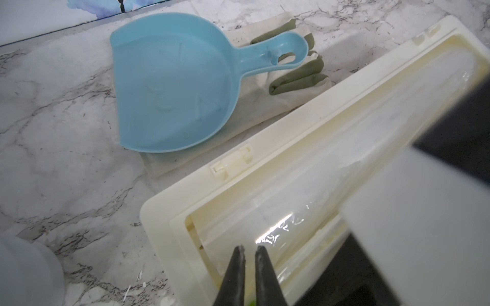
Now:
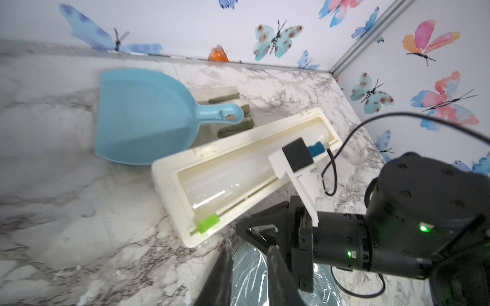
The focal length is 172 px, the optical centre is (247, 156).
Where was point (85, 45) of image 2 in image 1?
[89, 15]
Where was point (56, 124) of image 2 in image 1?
[82, 121]
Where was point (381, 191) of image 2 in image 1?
moved
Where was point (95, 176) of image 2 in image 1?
[135, 176]
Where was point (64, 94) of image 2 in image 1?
[80, 83]
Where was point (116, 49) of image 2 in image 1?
[122, 9]
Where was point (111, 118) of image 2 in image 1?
[133, 99]
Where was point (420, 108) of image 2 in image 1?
out of view
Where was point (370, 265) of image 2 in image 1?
moved
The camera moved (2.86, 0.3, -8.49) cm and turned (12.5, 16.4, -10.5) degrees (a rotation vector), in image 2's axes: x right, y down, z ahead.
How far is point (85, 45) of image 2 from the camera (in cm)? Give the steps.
Same point in image 1: (89, 15)
Lens distortion: small, but non-square pixels can throw off triangulation
Depth ≈ 27.9 cm
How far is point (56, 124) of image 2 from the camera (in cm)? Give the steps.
Same point in image 1: (82, 121)
Lens distortion: small
Corrected for the turn = (82, 121) rotated by (-12.5, -16.4, 10.5) degrees = (-27, 107)
Disparity in x = -27 - 56 = -83 px
Pixels from centre = -27 - 247 = -274 px
Depth = (focal length * move right - pixels from centre * move ahead) / disparity = (172 * 2.86 - (-274) * (-8.49)) / (-83) = (491.92 - 2326.26) / (-83) = -1834.34 / (-83) = 22.1 cm
